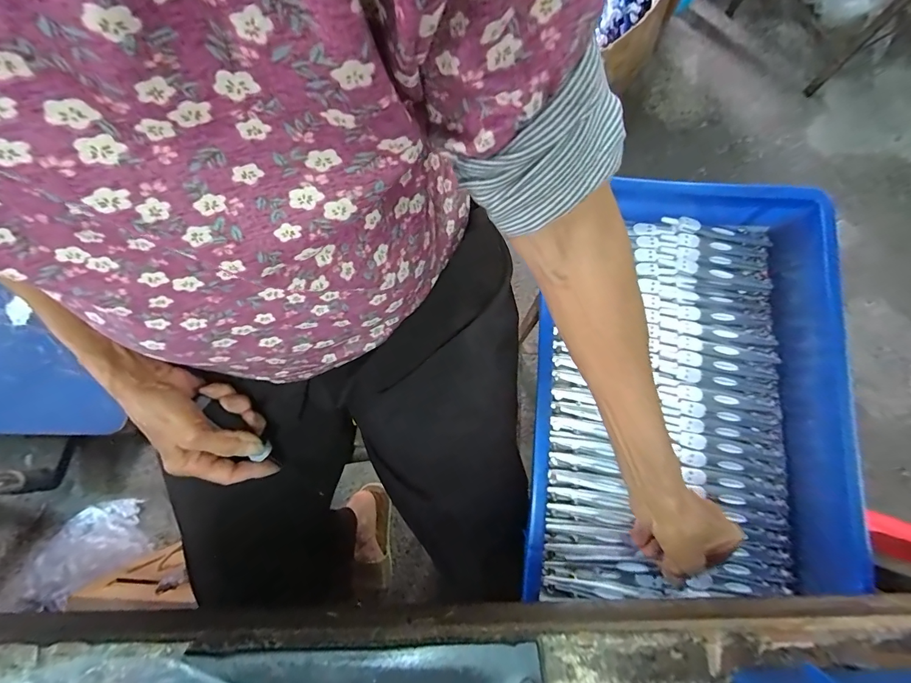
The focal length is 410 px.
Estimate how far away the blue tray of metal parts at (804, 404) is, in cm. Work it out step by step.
Edges: (804, 187), (804, 595)
True span ≈ 40.7 cm
Span in pixels = 595 - 187 = 408 px
Distance = focal length * true span / span in pixels = 410 * 40.7 / 408 = 40.9 cm
